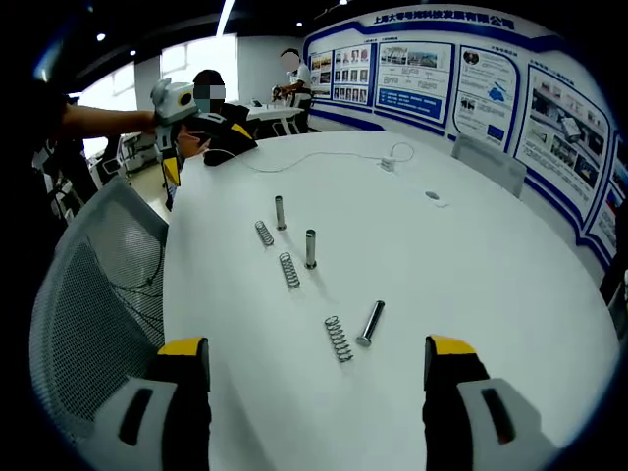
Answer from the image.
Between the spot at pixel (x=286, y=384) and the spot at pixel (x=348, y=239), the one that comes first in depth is the spot at pixel (x=286, y=384).
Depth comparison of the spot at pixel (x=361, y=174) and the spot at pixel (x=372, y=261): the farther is the spot at pixel (x=361, y=174).
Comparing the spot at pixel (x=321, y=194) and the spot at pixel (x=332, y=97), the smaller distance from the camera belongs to the spot at pixel (x=321, y=194).
